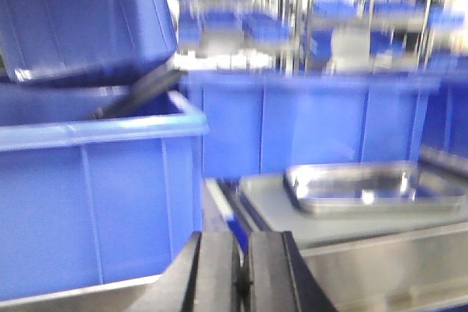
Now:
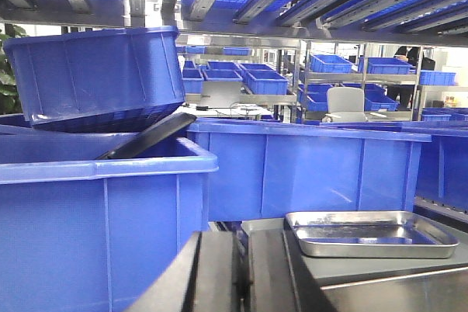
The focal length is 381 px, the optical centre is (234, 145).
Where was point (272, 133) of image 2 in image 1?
[270, 85]
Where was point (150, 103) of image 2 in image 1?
[140, 54]
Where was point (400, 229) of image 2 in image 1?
[404, 182]
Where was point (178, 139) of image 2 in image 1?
[168, 93]
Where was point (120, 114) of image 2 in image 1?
[110, 66]
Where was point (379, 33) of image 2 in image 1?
out of view
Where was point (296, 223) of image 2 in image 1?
[296, 182]
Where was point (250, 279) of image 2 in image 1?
on the gripper
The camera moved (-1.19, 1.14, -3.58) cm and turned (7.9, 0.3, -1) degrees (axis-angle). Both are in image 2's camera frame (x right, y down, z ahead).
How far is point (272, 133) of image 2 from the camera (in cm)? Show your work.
Same point in image 1: (270, 85)
Lens distortion: small
Without the rotation = (270, 85) rotated by (-7.9, -0.3, 1) degrees = (268, 139)
Disparity in y = 139 − 133 = 6 px, too small to triangulate
Depth ≈ 66.6 cm
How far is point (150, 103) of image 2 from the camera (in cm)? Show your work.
Same point in image 1: (140, 54)
Lens distortion: small
Without the rotation = (140, 54) rotated by (-7.9, -0.3, 1) degrees = (141, 106)
Disparity in x = 141 − 150 = -9 px, too small to triangulate
Depth ≈ 75.4 cm
